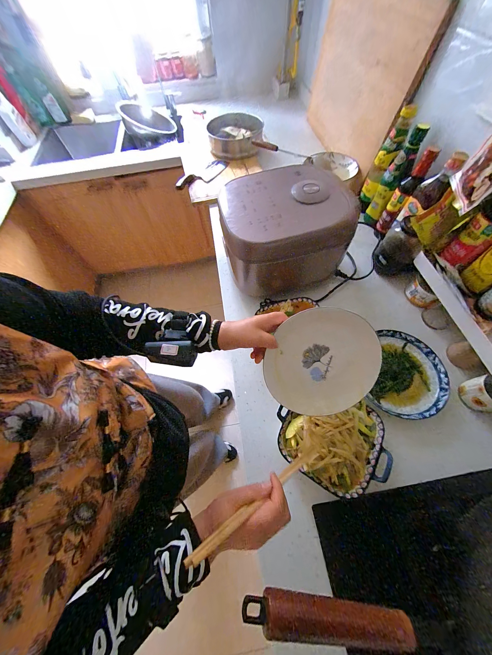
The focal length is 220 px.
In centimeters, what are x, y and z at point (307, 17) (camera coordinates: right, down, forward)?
(30.0, -152.0, 106.6)

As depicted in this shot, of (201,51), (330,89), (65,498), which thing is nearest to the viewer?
(65,498)

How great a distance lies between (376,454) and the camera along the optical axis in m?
0.42

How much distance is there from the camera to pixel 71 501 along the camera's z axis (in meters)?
0.21

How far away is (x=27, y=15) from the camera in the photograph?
1019mm

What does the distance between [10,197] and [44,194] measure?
16.5 cm

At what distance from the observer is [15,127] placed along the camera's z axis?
110.5cm

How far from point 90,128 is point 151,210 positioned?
77.1cm

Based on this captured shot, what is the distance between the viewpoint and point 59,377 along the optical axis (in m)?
0.23

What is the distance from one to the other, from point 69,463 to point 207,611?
5.852 ft

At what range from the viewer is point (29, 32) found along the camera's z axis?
102.8cm

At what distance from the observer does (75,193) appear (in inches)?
42.37

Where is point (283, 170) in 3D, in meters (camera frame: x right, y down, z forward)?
(0.091, -0.378, 0.525)

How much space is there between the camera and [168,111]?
4.100ft

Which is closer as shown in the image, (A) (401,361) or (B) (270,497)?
(B) (270,497)

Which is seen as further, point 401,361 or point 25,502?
point 401,361

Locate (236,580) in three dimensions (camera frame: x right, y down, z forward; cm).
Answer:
(-5.5, 148.8, 127.9)

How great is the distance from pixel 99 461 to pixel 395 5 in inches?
55.62

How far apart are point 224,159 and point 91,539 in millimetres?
1181

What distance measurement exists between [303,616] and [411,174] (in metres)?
0.87

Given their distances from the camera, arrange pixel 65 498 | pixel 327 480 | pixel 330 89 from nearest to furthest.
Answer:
pixel 65 498, pixel 327 480, pixel 330 89

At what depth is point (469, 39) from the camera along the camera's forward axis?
45.0 cm

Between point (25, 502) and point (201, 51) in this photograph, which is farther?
point (201, 51)
